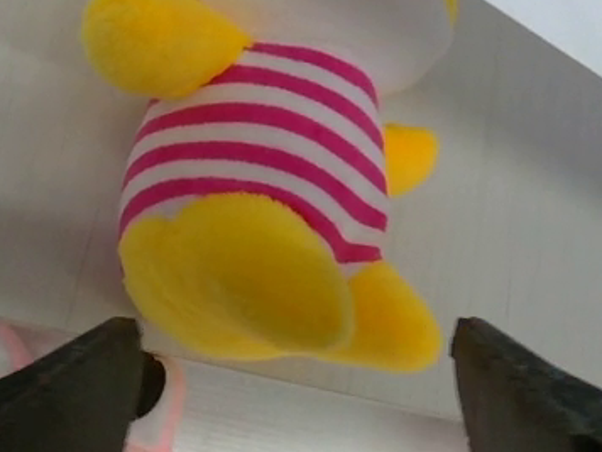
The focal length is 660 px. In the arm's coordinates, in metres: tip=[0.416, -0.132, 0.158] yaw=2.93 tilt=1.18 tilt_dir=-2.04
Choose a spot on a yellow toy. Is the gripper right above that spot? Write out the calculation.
Yellow toy: at (305, 2)
Where the gripper would land: (289, 331)
Error right in the picture ≈ 0.010 m
Error up in the picture ≈ 0.095 m
Picture right, in the arm's axes = (cos(yaw), sin(yaw)) = (cos(2.93), sin(2.93)) = (-0.978, 0.210)
Picture up, in the arm's axes = (-sin(yaw), cos(yaw)) = (-0.210, -0.978)
Move = error right · picture right + error up · picture up = 0.010 · (-0.978, 0.210) + 0.095 · (-0.210, -0.978) = (-0.030, -0.091) m
Target = tip + move = (0.416, -0.132) + (-0.030, -0.091) = (0.386, -0.223) m
Length of the move = √((-0.030)² + (-0.091)²) = 0.096 m
Lined up (within 0.02 m)? 0.096 ≥ 0.02, so no
